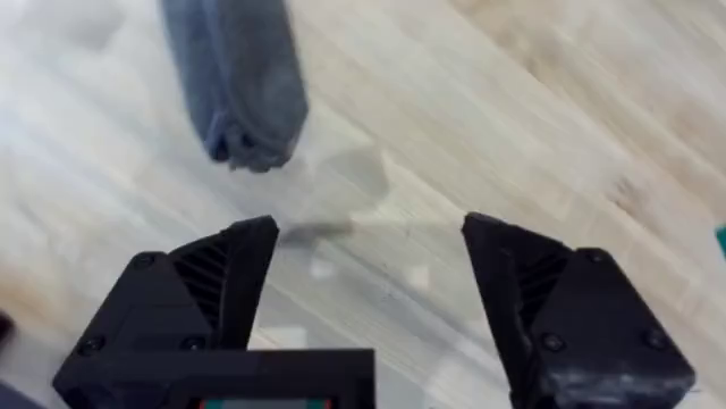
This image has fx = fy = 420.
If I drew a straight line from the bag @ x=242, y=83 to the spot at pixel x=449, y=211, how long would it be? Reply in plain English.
Just about 197 mm.
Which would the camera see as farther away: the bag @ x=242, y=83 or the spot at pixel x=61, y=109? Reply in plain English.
The spot at pixel x=61, y=109 lies farther out.
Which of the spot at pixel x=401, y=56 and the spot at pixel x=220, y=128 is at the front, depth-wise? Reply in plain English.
It's the spot at pixel x=220, y=128.
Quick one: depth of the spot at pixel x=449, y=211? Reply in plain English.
About 360 mm.
